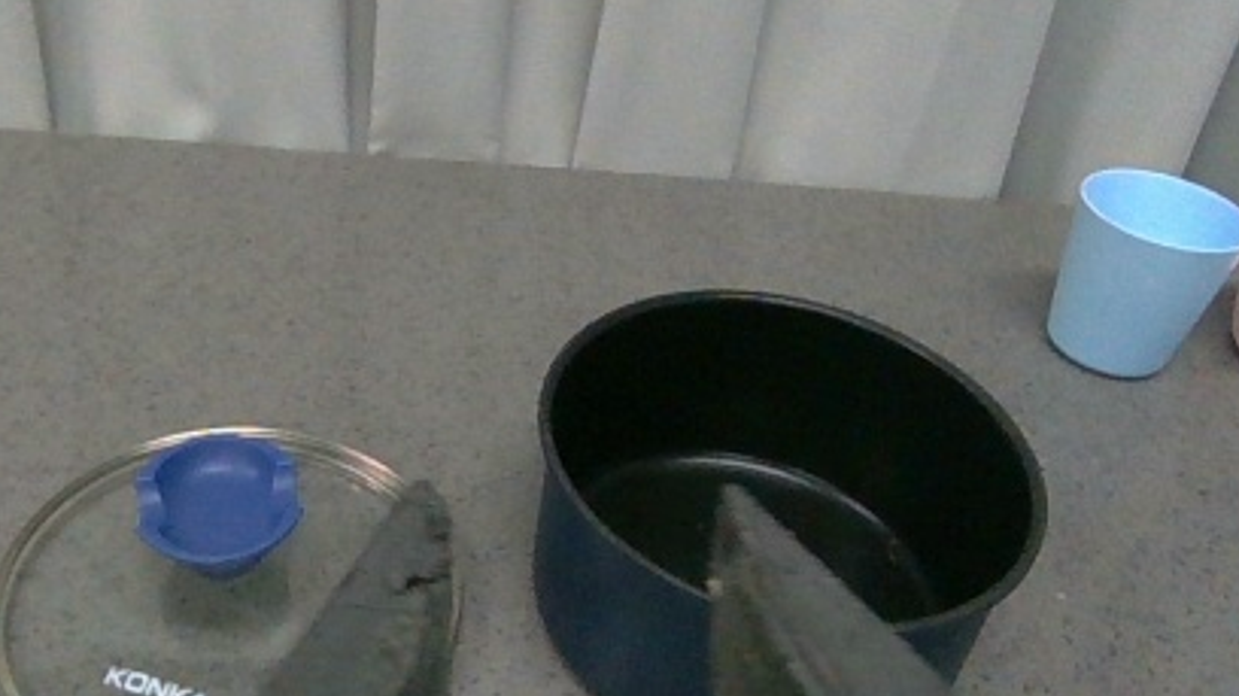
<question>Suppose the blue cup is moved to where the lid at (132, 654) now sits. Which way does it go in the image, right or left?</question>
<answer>left</answer>
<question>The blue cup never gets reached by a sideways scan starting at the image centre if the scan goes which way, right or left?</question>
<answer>left</answer>
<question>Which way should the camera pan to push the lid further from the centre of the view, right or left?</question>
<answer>right</answer>
